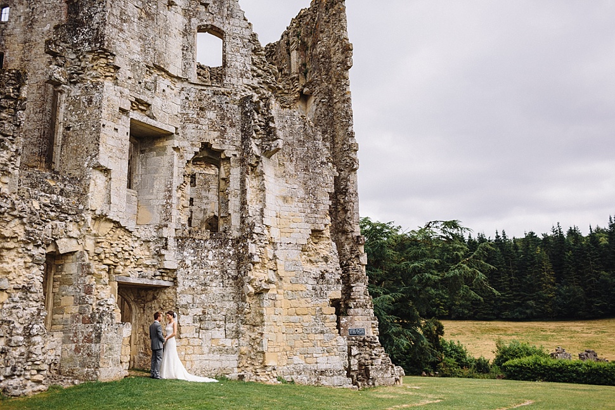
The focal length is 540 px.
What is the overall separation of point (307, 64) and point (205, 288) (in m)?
10.0

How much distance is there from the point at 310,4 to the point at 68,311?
1389cm

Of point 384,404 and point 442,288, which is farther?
point 442,288

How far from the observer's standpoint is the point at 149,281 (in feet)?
40.6

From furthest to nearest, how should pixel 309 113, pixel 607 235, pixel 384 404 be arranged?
pixel 607 235
pixel 309 113
pixel 384 404

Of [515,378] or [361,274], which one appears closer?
[361,274]

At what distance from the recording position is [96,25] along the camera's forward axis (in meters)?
12.8

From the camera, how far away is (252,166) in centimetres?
1400

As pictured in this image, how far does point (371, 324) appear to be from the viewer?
1616 cm

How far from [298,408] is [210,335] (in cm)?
413

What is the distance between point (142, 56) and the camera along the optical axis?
1331 centimetres

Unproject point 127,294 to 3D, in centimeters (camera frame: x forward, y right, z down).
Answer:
(1298, -433, 215)

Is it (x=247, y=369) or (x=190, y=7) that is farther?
(x=190, y=7)

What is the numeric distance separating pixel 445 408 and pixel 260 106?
857 cm

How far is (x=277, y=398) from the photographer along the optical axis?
9.93m

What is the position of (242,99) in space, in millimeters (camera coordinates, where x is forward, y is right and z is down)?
(14570, -1756, -2844)

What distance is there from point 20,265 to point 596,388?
17377 mm

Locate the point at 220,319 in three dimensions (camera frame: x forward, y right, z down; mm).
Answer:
(12852, -2062, 2735)

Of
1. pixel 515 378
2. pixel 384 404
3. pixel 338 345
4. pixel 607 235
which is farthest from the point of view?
pixel 607 235

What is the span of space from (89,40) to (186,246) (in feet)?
17.7

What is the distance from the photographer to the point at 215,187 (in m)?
20.6

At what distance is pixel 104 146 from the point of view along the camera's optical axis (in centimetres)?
1198

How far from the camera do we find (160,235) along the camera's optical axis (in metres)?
12.9
